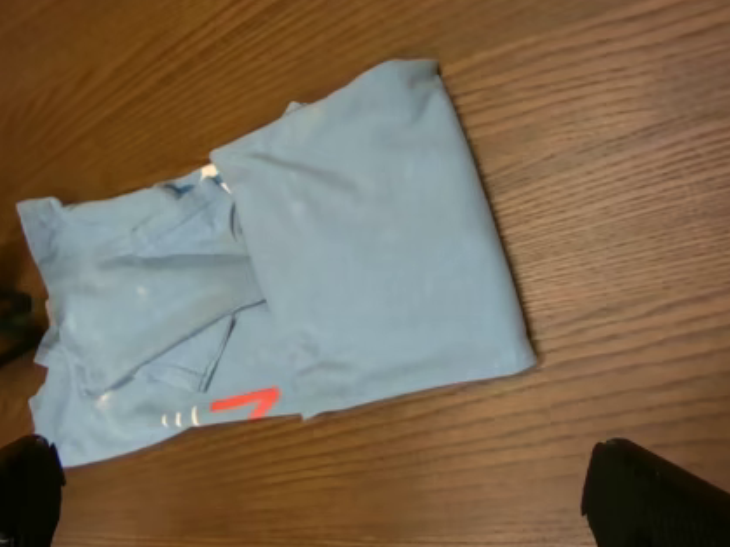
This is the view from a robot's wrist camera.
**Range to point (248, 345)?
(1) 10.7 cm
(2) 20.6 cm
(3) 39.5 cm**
3

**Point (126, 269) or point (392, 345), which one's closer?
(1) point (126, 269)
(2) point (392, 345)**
2

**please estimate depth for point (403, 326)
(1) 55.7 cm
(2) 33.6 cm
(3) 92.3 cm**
2

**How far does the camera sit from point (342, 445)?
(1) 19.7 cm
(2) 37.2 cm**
2

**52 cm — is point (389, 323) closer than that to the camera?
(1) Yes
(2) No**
1

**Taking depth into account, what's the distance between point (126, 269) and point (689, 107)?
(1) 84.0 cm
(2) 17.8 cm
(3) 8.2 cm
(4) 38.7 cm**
4

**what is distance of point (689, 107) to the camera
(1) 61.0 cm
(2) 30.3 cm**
2

